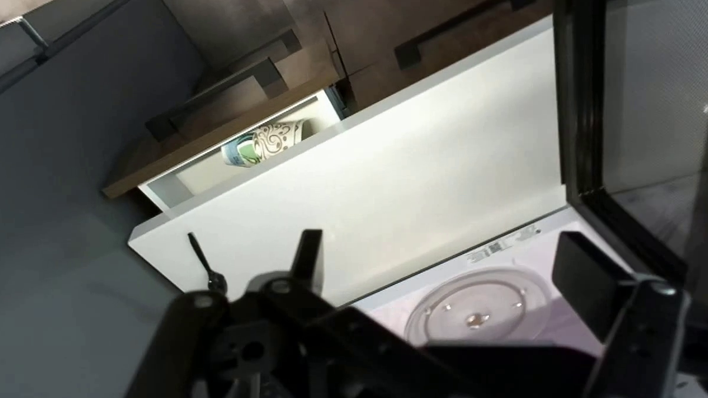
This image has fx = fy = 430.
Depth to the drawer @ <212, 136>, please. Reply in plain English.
63.0 centimeters, roughly.
